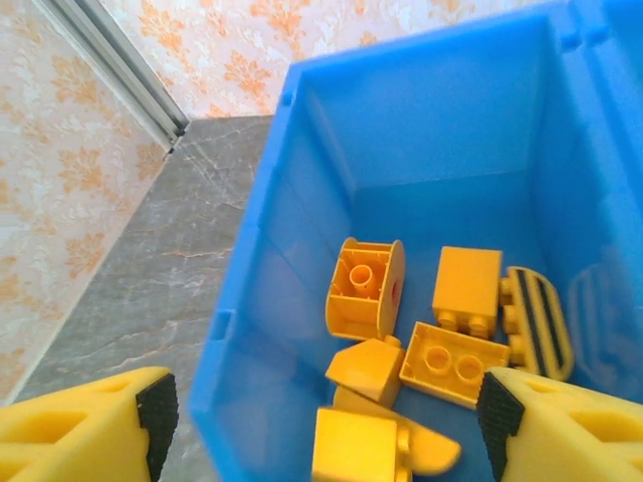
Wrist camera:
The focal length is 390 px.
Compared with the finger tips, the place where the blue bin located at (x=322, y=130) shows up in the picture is higher.
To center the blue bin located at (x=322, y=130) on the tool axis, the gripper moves 0.003 m left and 0.023 m up.
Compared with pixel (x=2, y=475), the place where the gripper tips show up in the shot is higher.
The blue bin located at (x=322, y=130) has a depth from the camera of 0.258 m.
